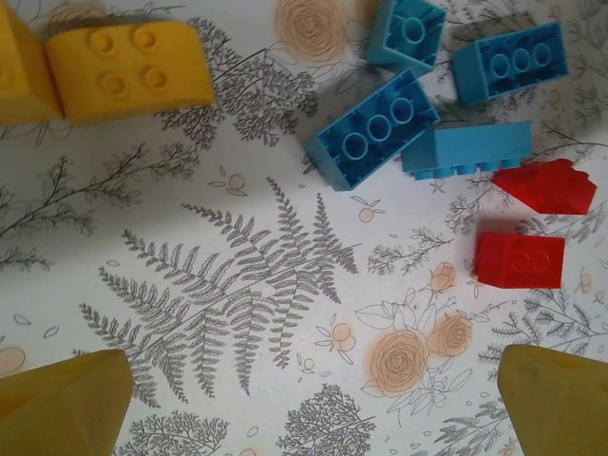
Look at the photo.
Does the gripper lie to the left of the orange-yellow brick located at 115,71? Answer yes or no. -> No.
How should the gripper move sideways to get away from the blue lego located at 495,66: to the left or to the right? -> Left.
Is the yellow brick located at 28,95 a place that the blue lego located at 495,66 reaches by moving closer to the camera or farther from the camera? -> Closer.
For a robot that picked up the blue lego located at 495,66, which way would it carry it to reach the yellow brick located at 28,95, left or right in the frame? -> Left.
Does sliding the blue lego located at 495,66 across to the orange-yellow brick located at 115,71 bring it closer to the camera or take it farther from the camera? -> Closer.
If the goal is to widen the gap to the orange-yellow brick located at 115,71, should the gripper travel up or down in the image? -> Down.
